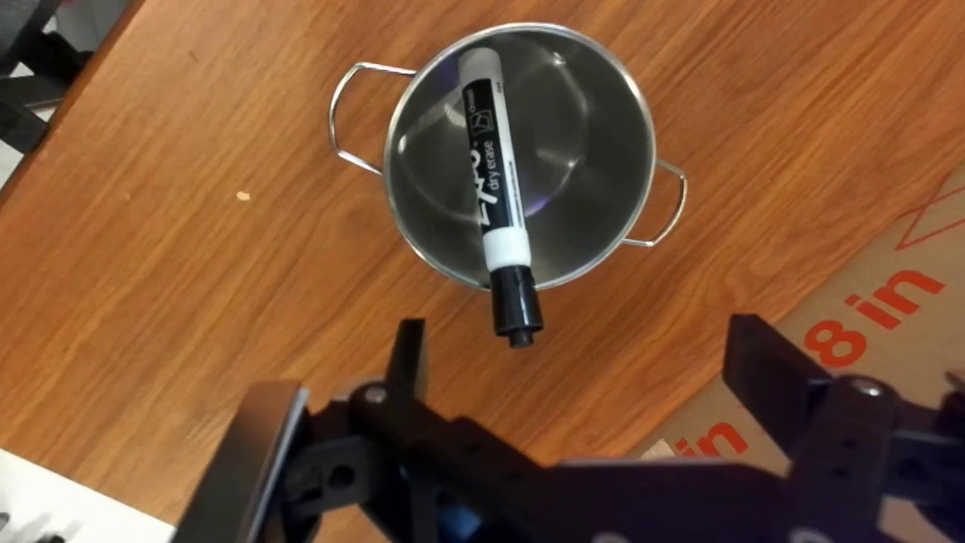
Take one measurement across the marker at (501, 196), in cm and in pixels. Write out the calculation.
Real size ≈ 1.5 cm
Opposite edges: (477, 200), (520, 194)
Apparent size = √((520 − 477)² + (200 − 194)²) = 43 px
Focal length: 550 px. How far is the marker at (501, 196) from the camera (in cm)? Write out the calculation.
Depth = focal length × real size / apparent size = 550 × 1.5 / 43 = 19.2 cm
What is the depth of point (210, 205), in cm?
24.7
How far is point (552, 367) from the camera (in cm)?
31.3
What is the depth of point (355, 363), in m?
0.293
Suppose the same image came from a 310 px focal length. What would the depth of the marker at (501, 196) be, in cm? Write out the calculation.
Depth = focal length × real size / apparent size = 310 × 1.5 / 43 = 10.8 cm
